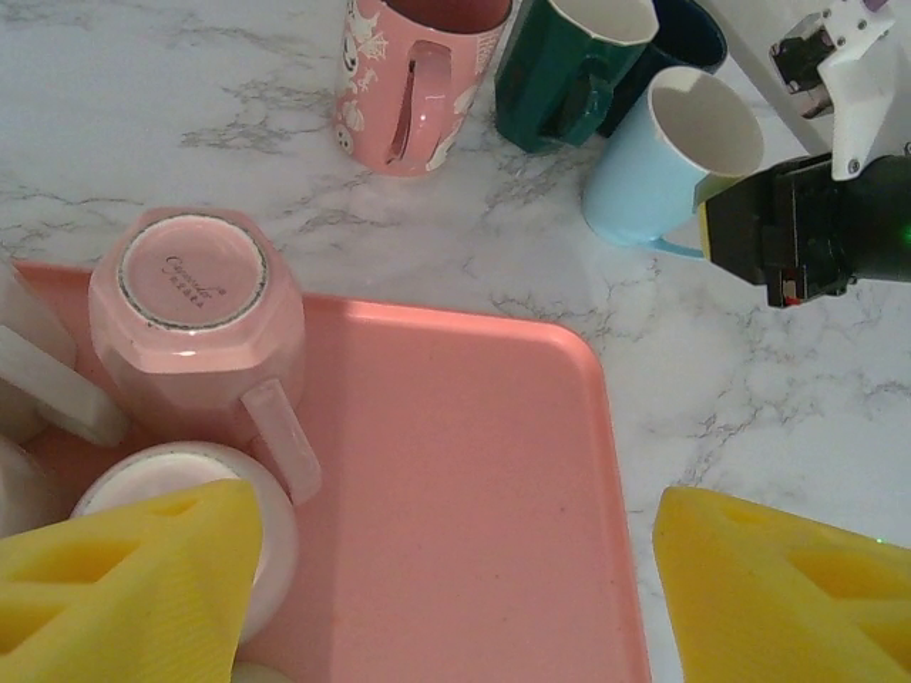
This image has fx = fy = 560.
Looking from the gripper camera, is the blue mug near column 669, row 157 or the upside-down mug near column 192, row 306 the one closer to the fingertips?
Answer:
The upside-down mug
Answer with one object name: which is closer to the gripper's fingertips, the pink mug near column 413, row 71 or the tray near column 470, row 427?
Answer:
The tray
